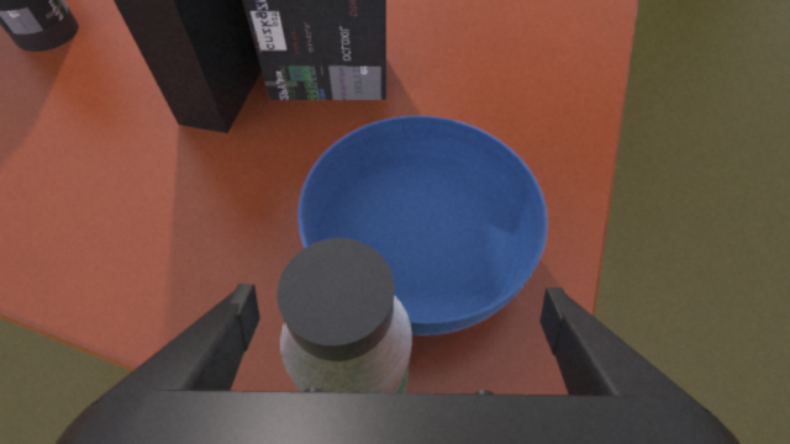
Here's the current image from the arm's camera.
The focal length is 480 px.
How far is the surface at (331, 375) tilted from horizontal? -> 71°
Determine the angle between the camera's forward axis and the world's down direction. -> 32°
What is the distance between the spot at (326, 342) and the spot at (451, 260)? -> 145 mm
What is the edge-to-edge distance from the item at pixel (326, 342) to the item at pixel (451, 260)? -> 4 mm
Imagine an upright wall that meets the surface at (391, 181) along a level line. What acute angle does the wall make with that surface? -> 90°
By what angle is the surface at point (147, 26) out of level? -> 90°
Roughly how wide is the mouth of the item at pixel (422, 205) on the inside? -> 117 mm
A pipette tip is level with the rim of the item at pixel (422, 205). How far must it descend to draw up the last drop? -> 32 mm
